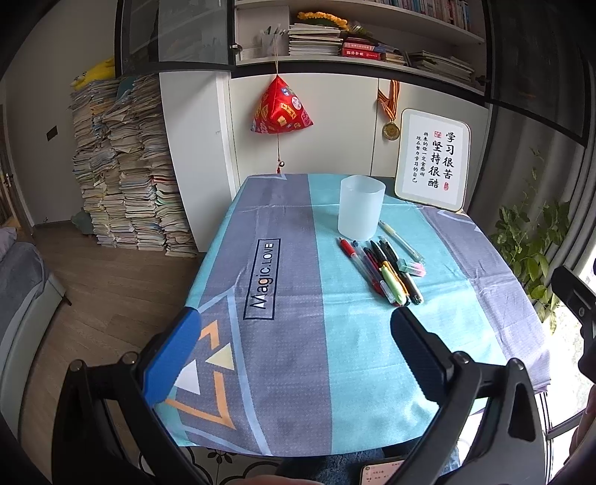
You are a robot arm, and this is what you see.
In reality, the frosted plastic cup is 7.1 cm wide.
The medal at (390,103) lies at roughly 65.2 cm from the camera.
